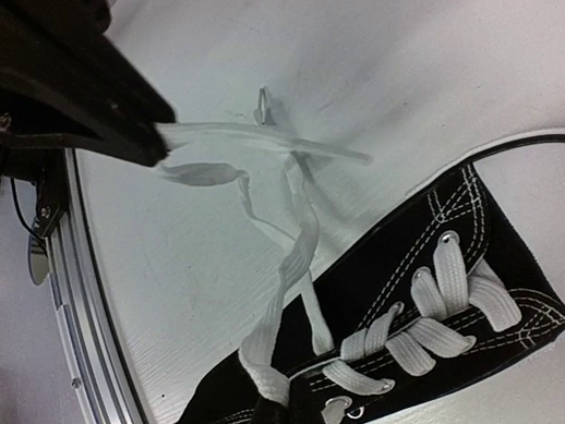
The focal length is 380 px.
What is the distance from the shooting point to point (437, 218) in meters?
0.140

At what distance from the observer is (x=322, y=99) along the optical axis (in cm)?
22.0

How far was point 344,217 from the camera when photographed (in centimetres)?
20.1

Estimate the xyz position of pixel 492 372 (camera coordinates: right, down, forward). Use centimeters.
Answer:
(8.0, 6.2, 12.0)

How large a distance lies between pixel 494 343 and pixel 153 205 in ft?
0.865

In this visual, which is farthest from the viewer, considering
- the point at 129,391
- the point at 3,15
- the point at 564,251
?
the point at 129,391

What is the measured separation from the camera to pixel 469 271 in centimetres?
12.0

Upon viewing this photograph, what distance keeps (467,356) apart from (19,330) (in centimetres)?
57.4

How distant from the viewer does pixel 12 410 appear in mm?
460

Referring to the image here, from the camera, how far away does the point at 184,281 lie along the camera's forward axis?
0.263m

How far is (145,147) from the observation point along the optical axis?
0.277ft

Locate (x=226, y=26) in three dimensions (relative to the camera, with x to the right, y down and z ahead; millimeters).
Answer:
(-47, -154, 284)

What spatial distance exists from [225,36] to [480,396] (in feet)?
0.990

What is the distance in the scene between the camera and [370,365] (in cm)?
12.1

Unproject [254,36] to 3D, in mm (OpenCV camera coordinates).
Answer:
(-21, -132, 263)

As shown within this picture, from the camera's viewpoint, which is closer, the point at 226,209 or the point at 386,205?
the point at 386,205

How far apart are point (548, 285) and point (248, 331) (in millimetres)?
171

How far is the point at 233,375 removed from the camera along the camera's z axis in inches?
7.06

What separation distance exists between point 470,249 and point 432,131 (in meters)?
0.079

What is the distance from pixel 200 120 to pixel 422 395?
0.240 m

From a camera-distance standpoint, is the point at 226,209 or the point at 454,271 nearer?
the point at 454,271

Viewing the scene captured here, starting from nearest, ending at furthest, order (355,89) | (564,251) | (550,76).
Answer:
(564,251), (550,76), (355,89)
